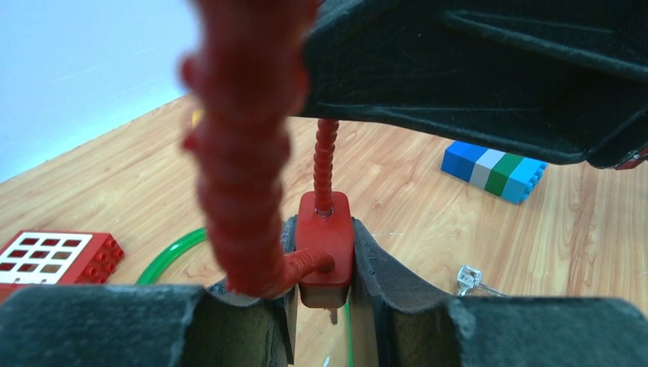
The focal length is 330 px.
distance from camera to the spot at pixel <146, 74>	22.1 inches
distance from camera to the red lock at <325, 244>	4.1 inches
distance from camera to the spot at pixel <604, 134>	2.9 inches
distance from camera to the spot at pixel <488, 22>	2.4 inches
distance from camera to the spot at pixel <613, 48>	2.6 inches
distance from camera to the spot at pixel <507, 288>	11.5 inches
